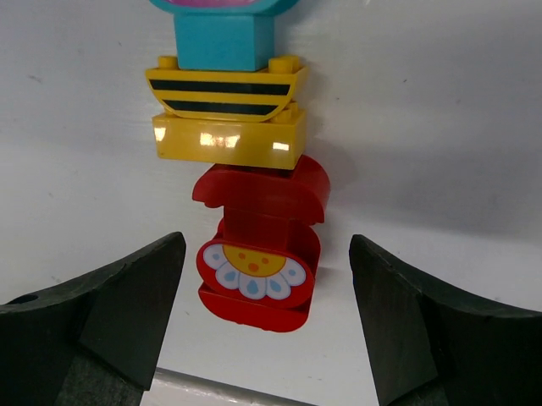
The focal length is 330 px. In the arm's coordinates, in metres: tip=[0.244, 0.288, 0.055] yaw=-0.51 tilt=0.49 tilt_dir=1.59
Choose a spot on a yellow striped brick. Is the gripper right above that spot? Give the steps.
Yellow striped brick: pixel (229, 114)
Spot straight below the gripper: (271, 232)
Offset right in the image ≈ -0.016 m
Offset up in the image ≈ 0.055 m
Image right, in the arm's axes = (cos(yaw), sin(yaw)) = (cos(-0.51), sin(-0.51)) = (0.873, -0.488)
Image up, in the arm's axes = (-sin(yaw), cos(yaw)) = (0.488, 0.873)
Move = offset right * image right + offset up * image up = -0.016 * (0.873, -0.488) + 0.055 * (0.488, 0.873) = (0.013, 0.056) m
New position = tip + move = (0.244, 0.288) + (0.013, 0.056) = (0.257, 0.344) m
Length of the move = sqrt(0.013^2 + 0.056^2) = 0.057 m
Lined up (within 0.02 m)? 0.057 >= 0.02, so no
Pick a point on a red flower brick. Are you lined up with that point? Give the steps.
Red flower brick: pixel (258, 245)
Spot straight below the gripper: (271, 232)
Offset right in the image ≈ -0.007 m
Offset up in the image ≈ -0.008 m
Image right, in the arm's axes = (cos(yaw), sin(yaw)) = (cos(-0.51), sin(-0.51)) = (0.873, -0.488)
Image up, in the arm's axes = (-sin(yaw), cos(yaw)) = (0.488, 0.873)
Move = offset right * image right + offset up * image up = -0.007 * (0.873, -0.488) + (-0.008) * (0.488, 0.873) = (-0.010, -0.004) m
New position = tip + move = (0.244, 0.288) + (-0.010, -0.004) = (0.234, 0.284) m
Length of the move = sqrt((-0.010)^2 + (-0.004)^2) = 0.011 m
Lined up (within 0.02 m)? 0.011 < 0.02, so yes
